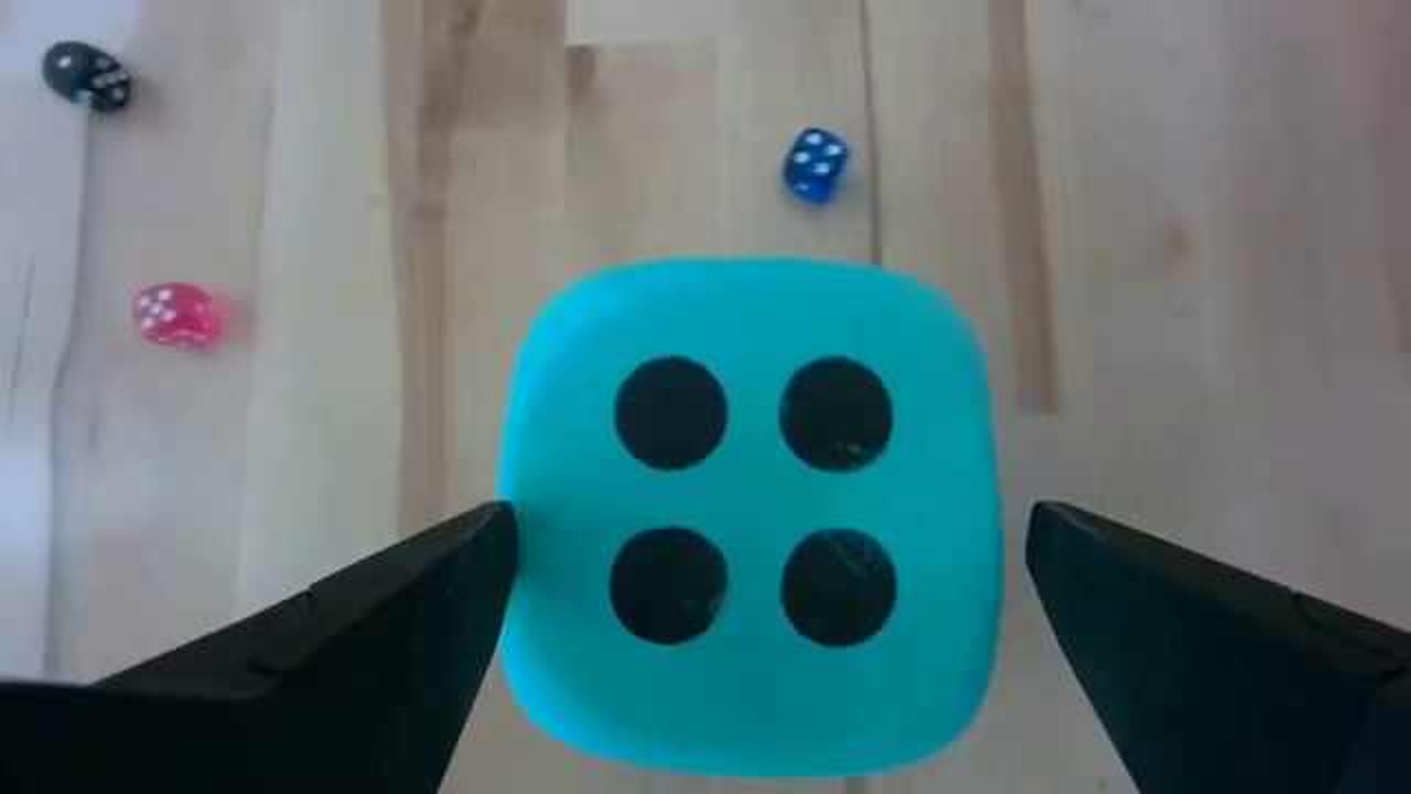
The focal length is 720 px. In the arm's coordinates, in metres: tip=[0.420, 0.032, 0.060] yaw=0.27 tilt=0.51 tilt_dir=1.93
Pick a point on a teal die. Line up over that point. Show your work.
Teal die: pixel (752, 492)
Going straight down, the gripper lands at: (777, 528)
Error right in the image ≈ -0.004 m
Error up in the image ≈ 0.005 m
Image right, in the arm's axes = (cos(yaw), sin(yaw)) = (cos(0.27), sin(0.27)) = (0.964, 0.267)
Image up, in the arm's axes = (-sin(yaw), cos(yaw)) = (-0.267, 0.964)
Move = error right · image right + error up · image up = -0.004 · (0.964, 0.267) + 0.005 · (-0.267, 0.964) = (-0.005, 0.004) m
New position = tip + move = (0.420, 0.032) + (-0.005, 0.004) = (0.415, 0.036) m
Distance to move = √((-0.005)² + 0.004²) = 0.006 m
Lined up before moving (within 0.02 m)? 0.006 < 0.02, so yes
